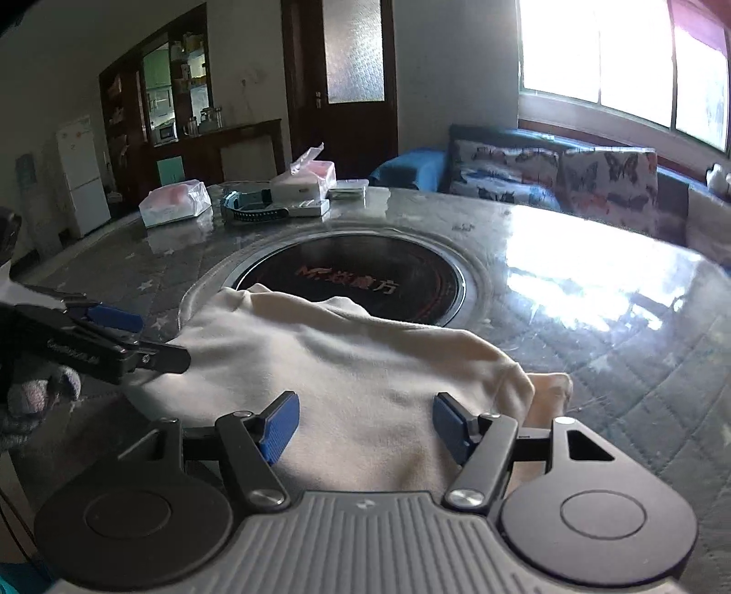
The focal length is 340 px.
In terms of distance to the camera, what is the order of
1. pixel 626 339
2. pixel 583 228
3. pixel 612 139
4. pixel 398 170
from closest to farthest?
pixel 626 339 → pixel 583 228 → pixel 398 170 → pixel 612 139

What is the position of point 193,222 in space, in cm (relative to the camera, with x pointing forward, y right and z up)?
(54.1, -31.3, 17.1)

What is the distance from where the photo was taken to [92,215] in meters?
2.894

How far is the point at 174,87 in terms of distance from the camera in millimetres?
2430

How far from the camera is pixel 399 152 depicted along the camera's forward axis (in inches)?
81.34

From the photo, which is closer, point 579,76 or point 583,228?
point 583,228

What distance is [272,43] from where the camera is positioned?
1.886 metres

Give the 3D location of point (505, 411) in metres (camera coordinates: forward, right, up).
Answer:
(0.174, 0.078, -0.053)

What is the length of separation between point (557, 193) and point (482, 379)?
184.3 cm

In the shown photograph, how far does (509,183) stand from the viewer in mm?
1554

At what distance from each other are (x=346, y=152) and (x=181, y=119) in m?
1.882

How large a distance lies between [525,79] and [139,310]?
2.909m

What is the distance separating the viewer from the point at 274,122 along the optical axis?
2.233 m

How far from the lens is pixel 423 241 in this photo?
16.41 inches

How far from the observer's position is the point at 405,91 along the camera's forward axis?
1.832 meters

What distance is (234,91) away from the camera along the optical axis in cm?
220.8

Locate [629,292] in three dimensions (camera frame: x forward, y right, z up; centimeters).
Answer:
(30.1, 30.1, 2.8)

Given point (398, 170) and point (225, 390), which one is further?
point (398, 170)

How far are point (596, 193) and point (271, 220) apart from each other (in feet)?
5.794

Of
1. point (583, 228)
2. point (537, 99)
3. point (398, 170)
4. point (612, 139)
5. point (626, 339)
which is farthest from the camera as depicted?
point (537, 99)

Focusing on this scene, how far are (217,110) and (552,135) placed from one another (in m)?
2.535

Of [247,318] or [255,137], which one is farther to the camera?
[255,137]

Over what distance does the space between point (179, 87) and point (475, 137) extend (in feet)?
9.544
